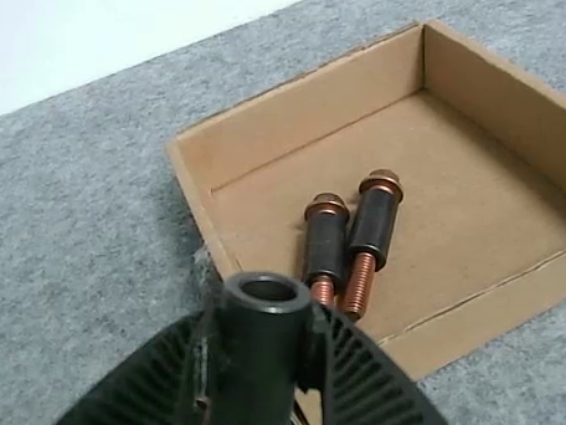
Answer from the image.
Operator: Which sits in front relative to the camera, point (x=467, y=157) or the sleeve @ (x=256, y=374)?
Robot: I'd say the sleeve @ (x=256, y=374).
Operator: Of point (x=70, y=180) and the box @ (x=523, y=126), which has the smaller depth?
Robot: Going with the box @ (x=523, y=126).
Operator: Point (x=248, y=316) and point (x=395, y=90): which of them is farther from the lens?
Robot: Point (x=395, y=90) is the more distant one.
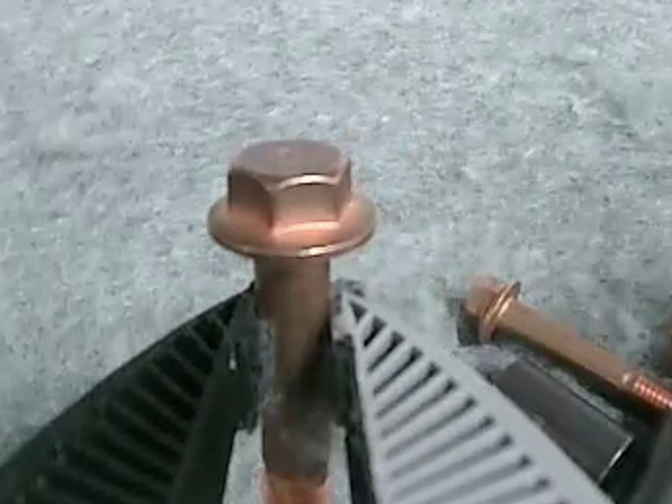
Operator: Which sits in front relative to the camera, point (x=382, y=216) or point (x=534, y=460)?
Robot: I'd say point (x=534, y=460).
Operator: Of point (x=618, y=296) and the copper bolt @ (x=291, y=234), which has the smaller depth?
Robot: Going with the copper bolt @ (x=291, y=234).
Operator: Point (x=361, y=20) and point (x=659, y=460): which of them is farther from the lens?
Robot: Point (x=361, y=20) is the more distant one.
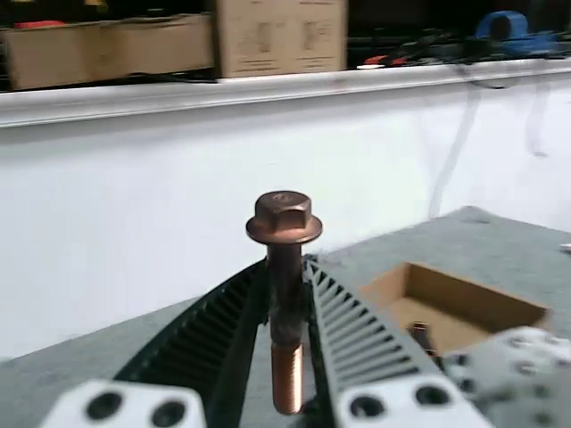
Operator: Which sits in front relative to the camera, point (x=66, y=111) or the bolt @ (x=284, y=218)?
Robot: I'd say the bolt @ (x=284, y=218).
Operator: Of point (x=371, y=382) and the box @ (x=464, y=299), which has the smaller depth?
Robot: Going with point (x=371, y=382).
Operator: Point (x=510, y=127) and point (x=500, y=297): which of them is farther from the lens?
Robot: Point (x=510, y=127) is the more distant one.
